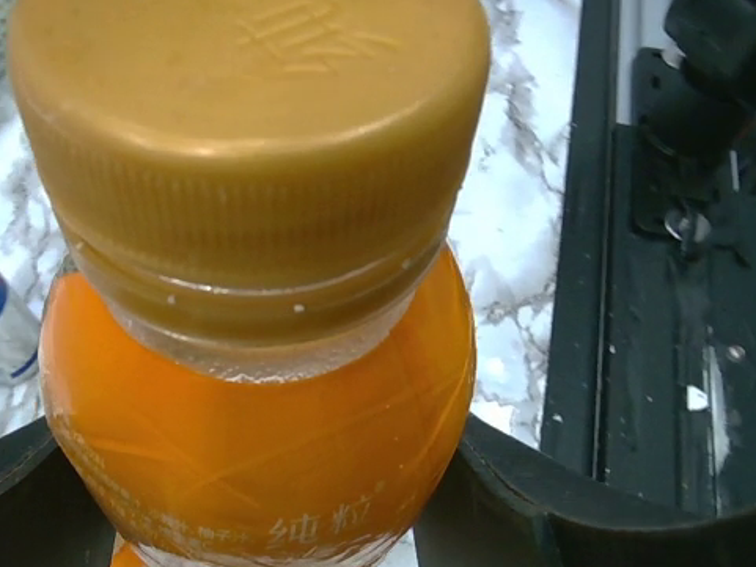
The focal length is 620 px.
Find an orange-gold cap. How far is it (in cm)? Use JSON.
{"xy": [249, 98], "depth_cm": 4.2}
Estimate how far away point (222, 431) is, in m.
0.067
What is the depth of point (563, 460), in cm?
36.6
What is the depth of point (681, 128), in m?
0.442
